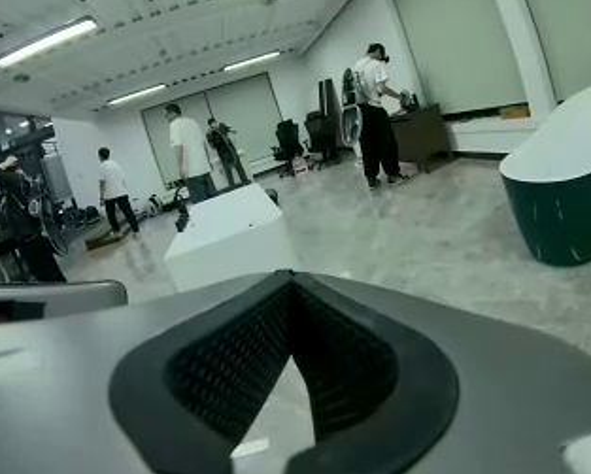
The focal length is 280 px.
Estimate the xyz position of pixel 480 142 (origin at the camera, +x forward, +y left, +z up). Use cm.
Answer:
(271.9, -207.0, 91.0)

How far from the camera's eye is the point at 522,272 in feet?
4.251

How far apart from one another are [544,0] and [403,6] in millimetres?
1905

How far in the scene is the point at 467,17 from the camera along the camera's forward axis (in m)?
2.044

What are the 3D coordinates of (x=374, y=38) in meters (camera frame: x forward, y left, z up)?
(3.408, -1.220, 2.840)

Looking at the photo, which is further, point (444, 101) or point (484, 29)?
point (444, 101)

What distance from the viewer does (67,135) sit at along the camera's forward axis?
4611 millimetres

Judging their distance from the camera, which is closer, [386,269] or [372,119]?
[386,269]

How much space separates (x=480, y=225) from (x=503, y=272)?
21.88 inches

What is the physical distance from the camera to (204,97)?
4645 mm

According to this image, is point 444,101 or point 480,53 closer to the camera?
point 480,53

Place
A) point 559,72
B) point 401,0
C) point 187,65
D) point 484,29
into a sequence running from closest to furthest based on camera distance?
point 559,72 < point 484,29 < point 401,0 < point 187,65

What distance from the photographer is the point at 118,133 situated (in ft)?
15.733

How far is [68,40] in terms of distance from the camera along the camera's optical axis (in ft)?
7.593

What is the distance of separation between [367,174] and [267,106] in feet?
8.968

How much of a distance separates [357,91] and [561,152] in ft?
6.667

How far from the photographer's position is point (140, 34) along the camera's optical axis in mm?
2529

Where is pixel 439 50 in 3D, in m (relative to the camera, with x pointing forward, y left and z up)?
(2.629, -1.748, 2.073)

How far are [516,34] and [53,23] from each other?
4.582 metres

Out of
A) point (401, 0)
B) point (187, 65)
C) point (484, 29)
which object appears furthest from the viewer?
point (187, 65)

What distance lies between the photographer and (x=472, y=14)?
77.27 inches

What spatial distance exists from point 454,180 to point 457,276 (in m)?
1.544

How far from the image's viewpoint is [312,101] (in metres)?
5.031
